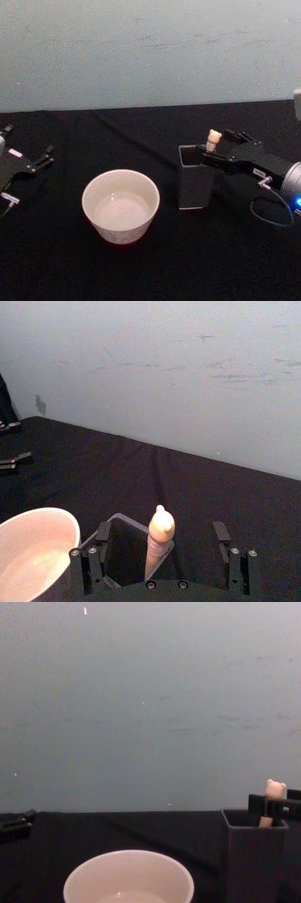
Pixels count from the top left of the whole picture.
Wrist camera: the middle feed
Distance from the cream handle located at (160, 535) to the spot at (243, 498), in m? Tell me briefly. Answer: Best guess: 0.250 meters.
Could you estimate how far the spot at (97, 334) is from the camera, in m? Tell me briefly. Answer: The spot at (97, 334) sits about 0.500 meters away.
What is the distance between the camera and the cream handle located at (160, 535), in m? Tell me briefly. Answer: Somewhere near 0.163 meters.
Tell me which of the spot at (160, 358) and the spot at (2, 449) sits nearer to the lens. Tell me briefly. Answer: Pretty sure it's the spot at (160, 358).
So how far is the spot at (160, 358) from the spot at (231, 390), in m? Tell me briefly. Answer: The distance is about 0.137 meters.
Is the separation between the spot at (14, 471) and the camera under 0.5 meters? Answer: yes
